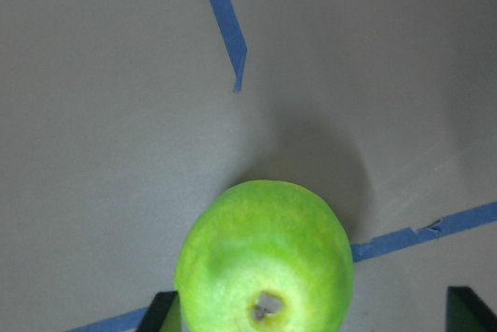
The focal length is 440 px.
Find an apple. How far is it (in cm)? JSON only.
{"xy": [265, 273], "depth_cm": 16.4}
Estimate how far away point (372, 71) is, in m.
0.21
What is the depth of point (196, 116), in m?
0.23
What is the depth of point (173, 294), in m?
0.14
